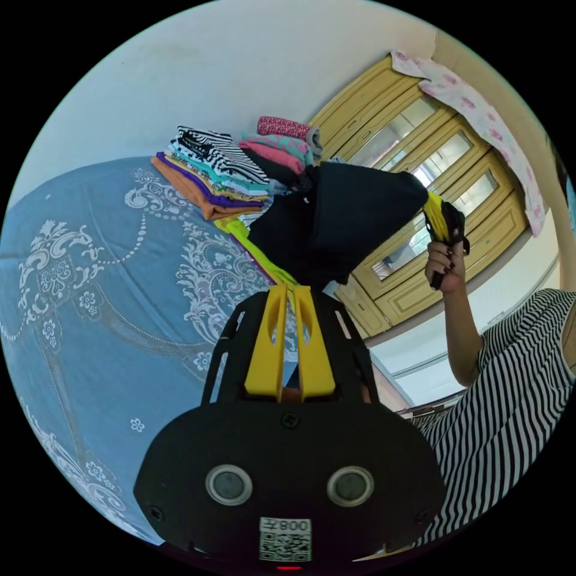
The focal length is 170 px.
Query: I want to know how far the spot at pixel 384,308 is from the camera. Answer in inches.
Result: 79 inches
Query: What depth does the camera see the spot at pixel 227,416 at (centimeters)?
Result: 5 centimeters
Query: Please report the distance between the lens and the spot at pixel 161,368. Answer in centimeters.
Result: 32 centimeters
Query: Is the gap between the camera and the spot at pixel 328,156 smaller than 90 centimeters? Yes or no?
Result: no
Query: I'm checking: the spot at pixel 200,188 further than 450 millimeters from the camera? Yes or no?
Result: yes
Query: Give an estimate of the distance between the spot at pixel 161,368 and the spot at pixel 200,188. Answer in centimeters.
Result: 71 centimeters
